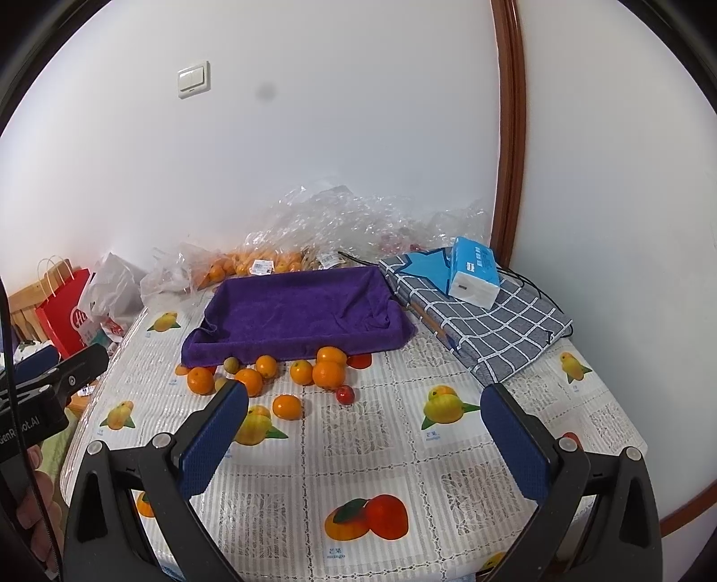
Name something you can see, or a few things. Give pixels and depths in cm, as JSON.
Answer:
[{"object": "checked cloth", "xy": [488, 331], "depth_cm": 41.3}, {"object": "purple towel", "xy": [295, 313], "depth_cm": 48.9}, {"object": "tissue pack", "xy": [474, 273], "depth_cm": 45.0}, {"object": "single orange", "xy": [287, 406], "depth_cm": 30.7}]

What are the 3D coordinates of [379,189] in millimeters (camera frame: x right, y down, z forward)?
(39, -289, 647)

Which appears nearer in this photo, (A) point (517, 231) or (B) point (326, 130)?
(B) point (326, 130)

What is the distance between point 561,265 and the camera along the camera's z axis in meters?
0.536

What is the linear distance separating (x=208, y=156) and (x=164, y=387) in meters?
0.541

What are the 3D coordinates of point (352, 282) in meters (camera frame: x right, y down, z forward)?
(-0.022, -0.044, 0.552)

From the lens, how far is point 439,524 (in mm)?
201

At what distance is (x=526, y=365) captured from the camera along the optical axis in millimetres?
351

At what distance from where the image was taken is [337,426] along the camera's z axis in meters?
0.308

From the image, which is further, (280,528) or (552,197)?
(552,197)

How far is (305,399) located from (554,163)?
0.709 metres

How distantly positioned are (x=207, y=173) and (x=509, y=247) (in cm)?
84.7

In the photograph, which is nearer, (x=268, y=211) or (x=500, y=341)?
(x=500, y=341)

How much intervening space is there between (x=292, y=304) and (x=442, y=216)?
1.488 feet

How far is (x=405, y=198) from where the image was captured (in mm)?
659

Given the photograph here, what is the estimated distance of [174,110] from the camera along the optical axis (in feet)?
1.437

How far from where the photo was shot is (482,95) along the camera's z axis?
1.696 feet

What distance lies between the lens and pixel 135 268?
25.48 inches
